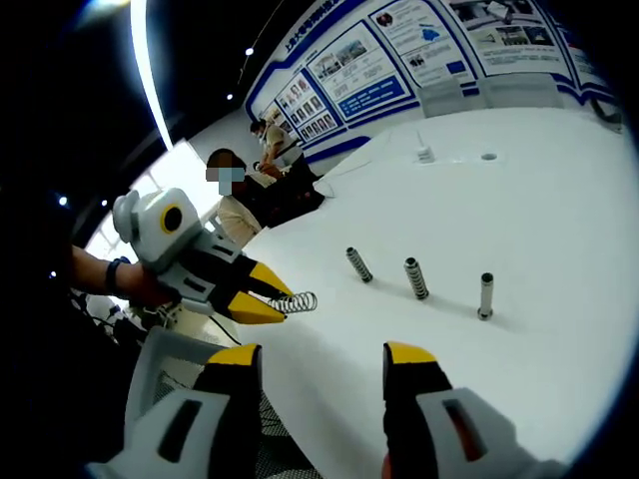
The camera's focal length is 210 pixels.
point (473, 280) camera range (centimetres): 18.9
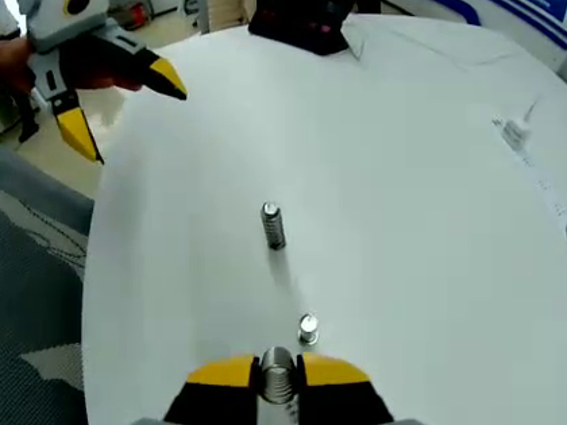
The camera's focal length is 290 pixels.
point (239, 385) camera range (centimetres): 7.7
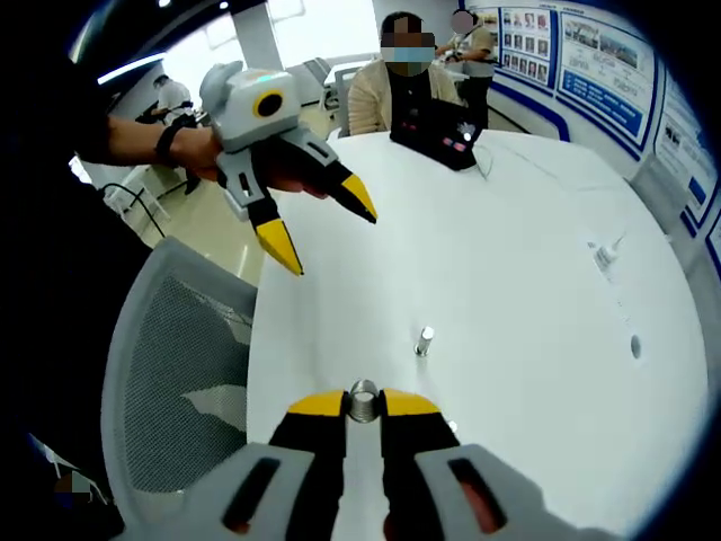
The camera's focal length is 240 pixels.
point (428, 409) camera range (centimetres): 8.1
